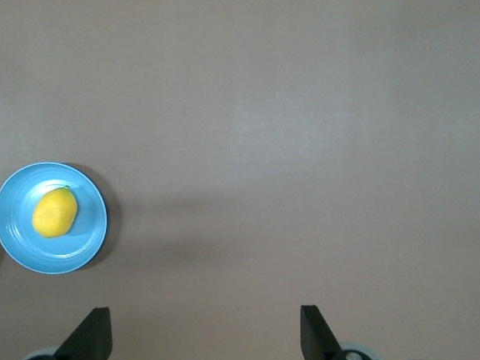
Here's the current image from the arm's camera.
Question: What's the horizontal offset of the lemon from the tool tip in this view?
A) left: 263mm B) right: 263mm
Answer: A

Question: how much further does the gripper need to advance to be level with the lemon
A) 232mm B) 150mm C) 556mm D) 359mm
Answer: D

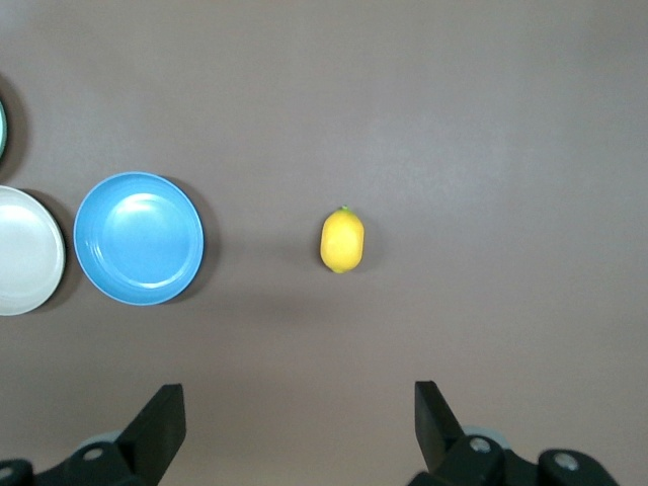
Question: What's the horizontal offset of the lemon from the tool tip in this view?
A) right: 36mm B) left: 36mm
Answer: A

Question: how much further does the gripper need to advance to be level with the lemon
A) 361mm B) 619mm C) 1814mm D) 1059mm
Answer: A

